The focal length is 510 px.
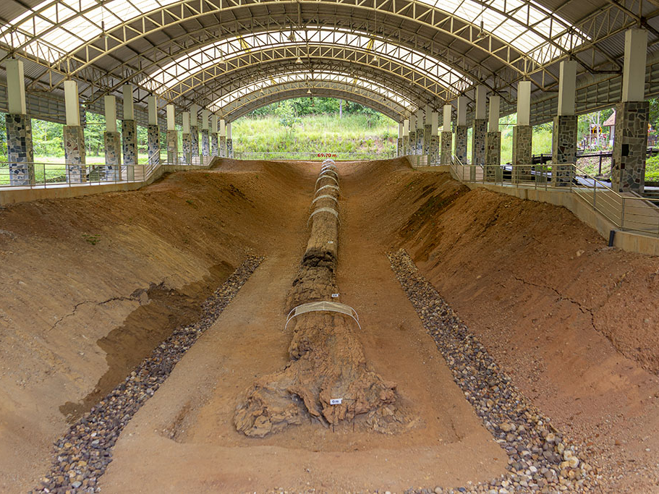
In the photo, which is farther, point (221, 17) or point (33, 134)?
point (33, 134)

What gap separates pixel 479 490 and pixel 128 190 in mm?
22114

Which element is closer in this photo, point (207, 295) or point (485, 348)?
point (485, 348)

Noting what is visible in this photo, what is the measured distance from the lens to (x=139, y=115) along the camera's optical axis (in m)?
46.6

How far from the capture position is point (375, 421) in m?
9.33

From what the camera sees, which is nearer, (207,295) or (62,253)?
(62,253)

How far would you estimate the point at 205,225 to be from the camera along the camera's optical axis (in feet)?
74.1

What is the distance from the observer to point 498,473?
8.00 metres

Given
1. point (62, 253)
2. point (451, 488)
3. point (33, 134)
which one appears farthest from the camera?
point (33, 134)

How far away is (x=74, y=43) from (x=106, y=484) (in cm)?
2732

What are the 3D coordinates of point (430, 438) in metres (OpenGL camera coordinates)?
(1.79, -3.39, -9.01)

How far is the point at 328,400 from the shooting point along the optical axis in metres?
9.48

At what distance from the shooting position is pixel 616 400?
27.5 ft

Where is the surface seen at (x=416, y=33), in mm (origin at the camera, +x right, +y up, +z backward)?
(5485, 13491, -32256)

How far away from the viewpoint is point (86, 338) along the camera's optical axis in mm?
11355

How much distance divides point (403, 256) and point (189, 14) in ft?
62.8

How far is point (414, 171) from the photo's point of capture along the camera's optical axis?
121 ft

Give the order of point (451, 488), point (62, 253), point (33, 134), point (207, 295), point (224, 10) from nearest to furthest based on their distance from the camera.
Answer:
point (451, 488) → point (62, 253) → point (207, 295) → point (224, 10) → point (33, 134)

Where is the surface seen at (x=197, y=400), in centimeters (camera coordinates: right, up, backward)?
(-268, -312, -1035)

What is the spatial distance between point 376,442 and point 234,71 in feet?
137

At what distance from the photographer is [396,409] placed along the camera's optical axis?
378 inches

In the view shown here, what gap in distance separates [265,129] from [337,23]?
43.3 metres

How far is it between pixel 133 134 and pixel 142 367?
88.6ft
